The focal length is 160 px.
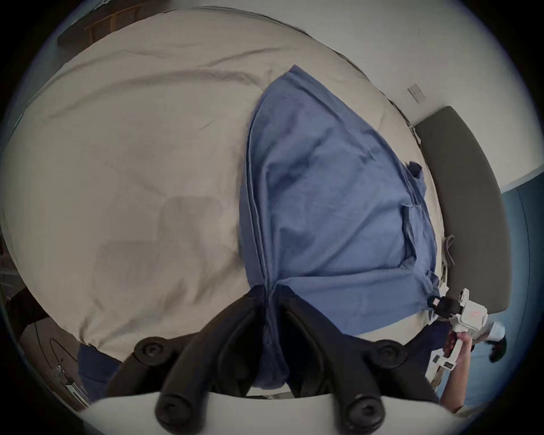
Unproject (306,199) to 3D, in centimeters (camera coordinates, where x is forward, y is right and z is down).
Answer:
(17.5, 3.8, -2.0)

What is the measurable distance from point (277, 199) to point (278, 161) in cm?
4.4

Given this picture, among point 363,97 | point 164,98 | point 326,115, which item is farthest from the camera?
point 363,97

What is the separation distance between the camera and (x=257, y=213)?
142mm

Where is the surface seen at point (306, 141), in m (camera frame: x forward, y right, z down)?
(0.194, 0.045, -0.101)

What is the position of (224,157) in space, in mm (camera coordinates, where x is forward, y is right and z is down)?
(151, -48, -61)

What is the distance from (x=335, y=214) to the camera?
18.4 cm

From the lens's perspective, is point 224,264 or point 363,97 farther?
point 363,97

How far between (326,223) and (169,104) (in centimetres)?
23.7

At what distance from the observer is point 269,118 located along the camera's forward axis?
0.18m

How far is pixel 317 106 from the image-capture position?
0.756 ft

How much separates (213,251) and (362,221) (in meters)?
0.19

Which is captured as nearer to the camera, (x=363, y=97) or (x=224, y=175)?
(x=224, y=175)

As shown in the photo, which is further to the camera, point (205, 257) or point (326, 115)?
point (326, 115)

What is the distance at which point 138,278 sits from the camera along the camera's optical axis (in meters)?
0.10

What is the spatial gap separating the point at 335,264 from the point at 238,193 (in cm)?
13.2

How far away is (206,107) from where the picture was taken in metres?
0.15

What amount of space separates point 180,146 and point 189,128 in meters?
0.03

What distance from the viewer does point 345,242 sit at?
181 millimetres

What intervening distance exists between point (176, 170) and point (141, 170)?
3.5 centimetres

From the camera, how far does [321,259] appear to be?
0.16 metres

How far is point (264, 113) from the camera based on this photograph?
18.3cm

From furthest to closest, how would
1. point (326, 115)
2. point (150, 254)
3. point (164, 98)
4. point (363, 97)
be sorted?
point (363, 97)
point (326, 115)
point (164, 98)
point (150, 254)
